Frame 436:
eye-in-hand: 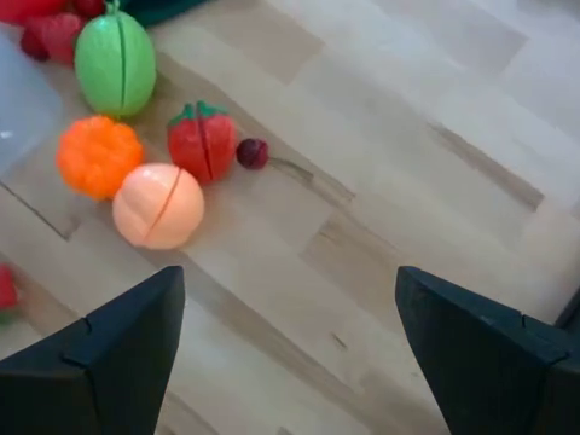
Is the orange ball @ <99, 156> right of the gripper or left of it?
Left.
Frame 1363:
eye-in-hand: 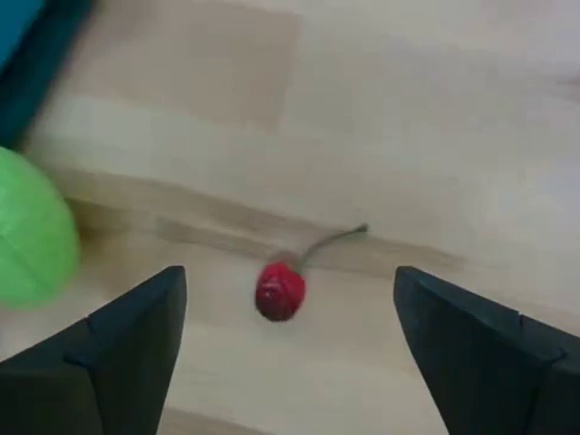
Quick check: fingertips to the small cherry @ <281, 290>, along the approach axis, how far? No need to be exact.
Approx. 31 mm.
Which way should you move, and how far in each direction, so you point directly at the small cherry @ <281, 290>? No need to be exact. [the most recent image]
Left: 5 mm and down: 21 mm.
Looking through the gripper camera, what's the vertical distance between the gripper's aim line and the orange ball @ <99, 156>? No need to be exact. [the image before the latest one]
Up: 7 mm.
